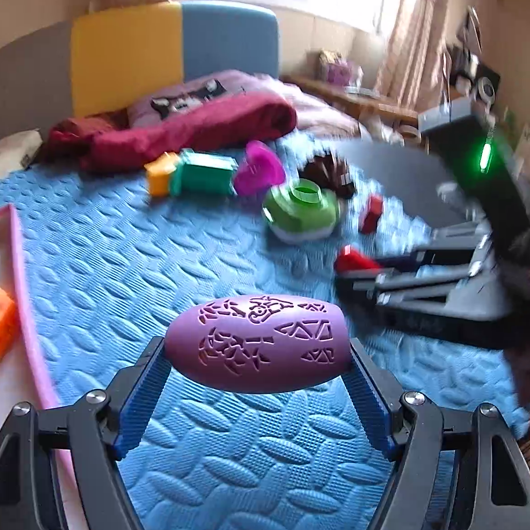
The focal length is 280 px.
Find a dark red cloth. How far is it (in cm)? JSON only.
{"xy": [237, 118], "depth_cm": 33.5}
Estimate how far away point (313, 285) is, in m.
0.209
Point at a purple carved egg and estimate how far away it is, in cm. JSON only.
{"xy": [252, 342], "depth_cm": 9.7}
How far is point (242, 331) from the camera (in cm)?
9.9
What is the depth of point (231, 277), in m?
0.207
